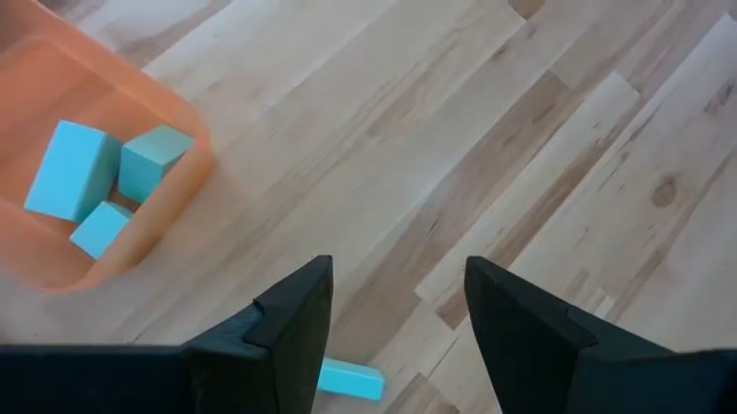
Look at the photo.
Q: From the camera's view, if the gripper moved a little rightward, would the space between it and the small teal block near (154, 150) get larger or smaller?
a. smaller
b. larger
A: b. larger
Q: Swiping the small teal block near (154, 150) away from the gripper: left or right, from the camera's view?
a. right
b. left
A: b. left
